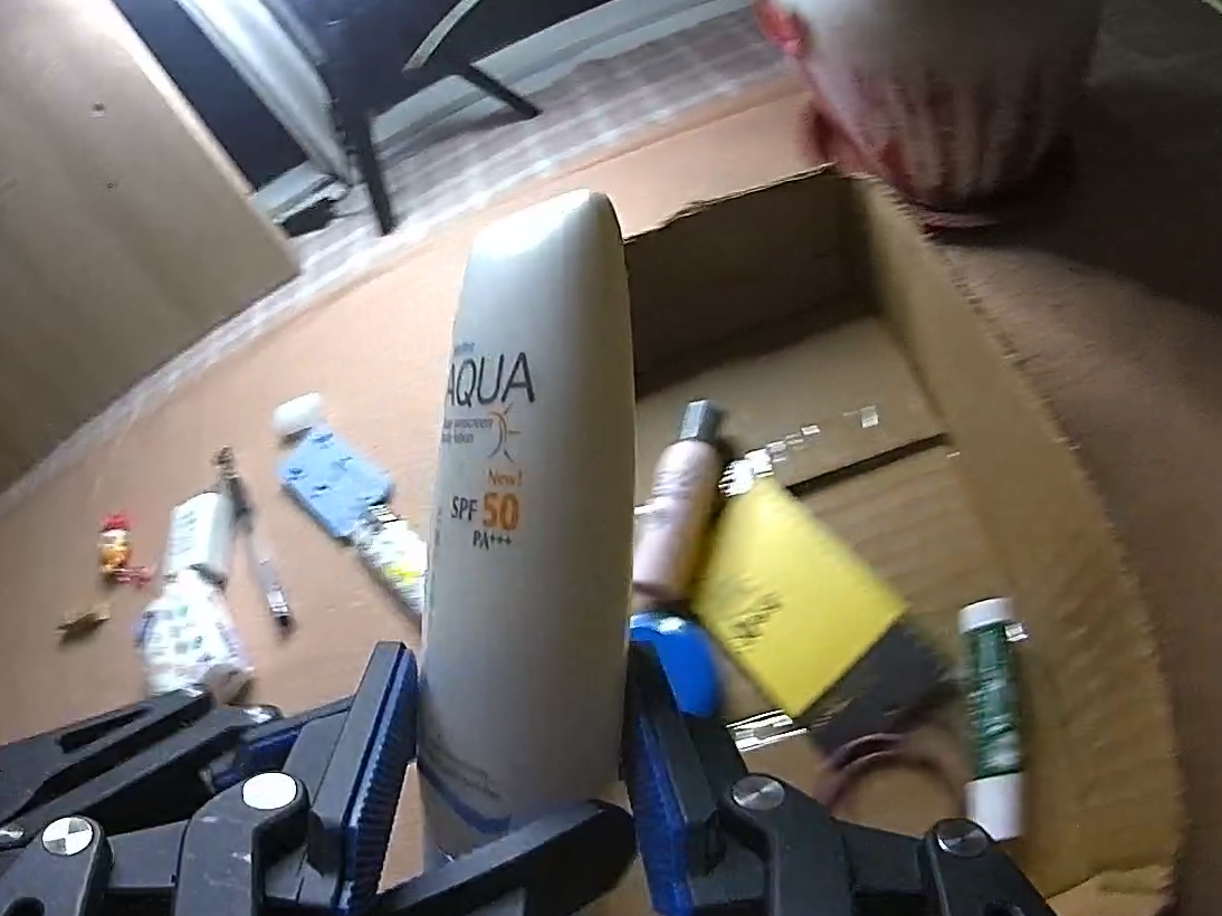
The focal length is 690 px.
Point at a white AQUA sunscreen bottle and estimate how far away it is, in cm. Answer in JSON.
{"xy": [532, 492], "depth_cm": 10.0}
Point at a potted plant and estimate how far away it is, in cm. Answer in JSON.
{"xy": [934, 45], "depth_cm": 17.0}
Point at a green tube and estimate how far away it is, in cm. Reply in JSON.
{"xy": [995, 715], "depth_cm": 14.9}
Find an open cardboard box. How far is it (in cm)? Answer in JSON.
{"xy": [1012, 402], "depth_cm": 16.1}
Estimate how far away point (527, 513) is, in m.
0.100
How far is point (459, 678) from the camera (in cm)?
10.3
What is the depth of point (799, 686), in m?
0.194
